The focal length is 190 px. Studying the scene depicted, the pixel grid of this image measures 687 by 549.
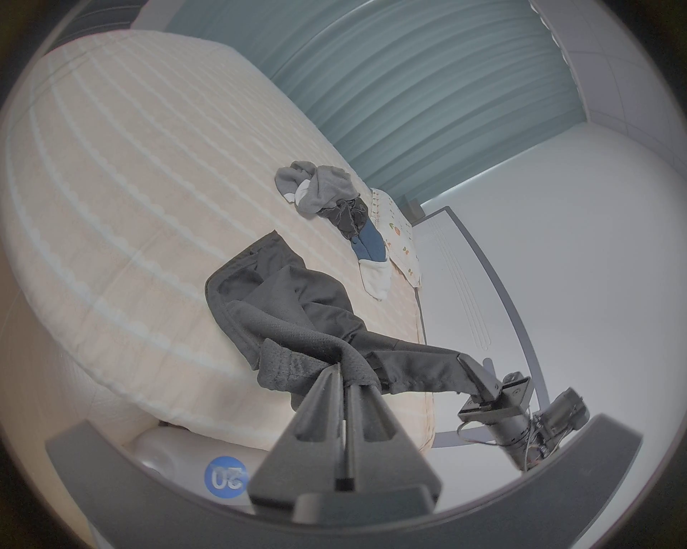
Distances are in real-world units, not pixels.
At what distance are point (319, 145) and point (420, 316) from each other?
1.054 m

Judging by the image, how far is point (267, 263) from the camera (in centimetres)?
31.8

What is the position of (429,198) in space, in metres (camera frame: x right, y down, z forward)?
(0.834, -0.732, 1.610)

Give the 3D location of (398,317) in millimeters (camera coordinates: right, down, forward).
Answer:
(224, 177, 720)

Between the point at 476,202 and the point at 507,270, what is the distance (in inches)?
27.69

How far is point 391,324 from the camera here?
25.32 inches

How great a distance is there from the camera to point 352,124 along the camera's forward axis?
124.0 cm

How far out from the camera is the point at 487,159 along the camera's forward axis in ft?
4.027

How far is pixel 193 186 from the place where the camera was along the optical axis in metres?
0.251

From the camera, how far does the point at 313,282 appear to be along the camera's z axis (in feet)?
1.269

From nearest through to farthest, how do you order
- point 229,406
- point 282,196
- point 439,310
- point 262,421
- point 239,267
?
point 229,406, point 262,421, point 239,267, point 282,196, point 439,310

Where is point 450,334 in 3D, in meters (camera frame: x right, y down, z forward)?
(0.485, 0.272, 0.738)

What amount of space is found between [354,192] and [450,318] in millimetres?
701

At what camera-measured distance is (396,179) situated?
61.29 inches

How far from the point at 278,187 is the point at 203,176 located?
0.644ft

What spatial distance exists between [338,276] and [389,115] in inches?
57.51

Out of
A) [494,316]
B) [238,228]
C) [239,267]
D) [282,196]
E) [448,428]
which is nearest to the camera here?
[239,267]

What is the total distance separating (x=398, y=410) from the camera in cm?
45.0

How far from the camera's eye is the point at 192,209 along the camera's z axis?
239mm

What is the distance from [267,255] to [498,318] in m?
0.878

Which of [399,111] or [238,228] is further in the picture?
[399,111]

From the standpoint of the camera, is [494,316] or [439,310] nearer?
[494,316]

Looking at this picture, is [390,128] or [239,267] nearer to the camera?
[239,267]
